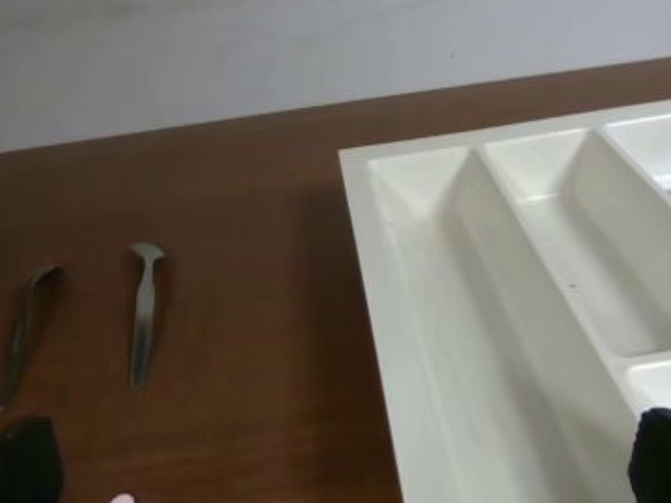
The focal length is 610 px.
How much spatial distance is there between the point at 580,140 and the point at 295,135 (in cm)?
25.8

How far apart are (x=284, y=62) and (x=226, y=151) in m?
0.107

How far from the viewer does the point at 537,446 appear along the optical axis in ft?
0.909

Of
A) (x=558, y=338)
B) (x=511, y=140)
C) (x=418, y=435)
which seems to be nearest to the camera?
(x=418, y=435)

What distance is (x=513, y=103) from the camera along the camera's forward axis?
55.8 centimetres

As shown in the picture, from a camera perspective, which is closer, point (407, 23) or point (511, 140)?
point (511, 140)

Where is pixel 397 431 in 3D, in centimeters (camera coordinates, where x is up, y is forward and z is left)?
(-6.8, 23.2, -2.4)

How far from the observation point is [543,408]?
293 mm

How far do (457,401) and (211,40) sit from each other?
16.15 inches

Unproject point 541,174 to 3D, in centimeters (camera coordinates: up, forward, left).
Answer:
(5.4, 41.4, -14.3)

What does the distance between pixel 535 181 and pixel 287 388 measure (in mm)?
226

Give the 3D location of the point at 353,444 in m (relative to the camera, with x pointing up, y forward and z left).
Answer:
(-0.090, 0.287, -0.009)

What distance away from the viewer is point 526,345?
323 mm

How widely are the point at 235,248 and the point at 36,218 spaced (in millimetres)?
186

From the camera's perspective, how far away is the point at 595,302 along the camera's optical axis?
34.9 cm

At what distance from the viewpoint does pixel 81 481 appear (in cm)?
29.0

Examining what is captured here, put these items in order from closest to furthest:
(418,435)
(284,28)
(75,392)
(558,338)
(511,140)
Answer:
1. (418,435)
2. (558,338)
3. (75,392)
4. (511,140)
5. (284,28)

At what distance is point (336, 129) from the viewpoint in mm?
555

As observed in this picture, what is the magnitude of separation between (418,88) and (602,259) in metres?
0.295

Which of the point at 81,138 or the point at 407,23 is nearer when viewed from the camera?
the point at 407,23

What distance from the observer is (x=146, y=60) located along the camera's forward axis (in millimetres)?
561

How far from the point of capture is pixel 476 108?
557 millimetres
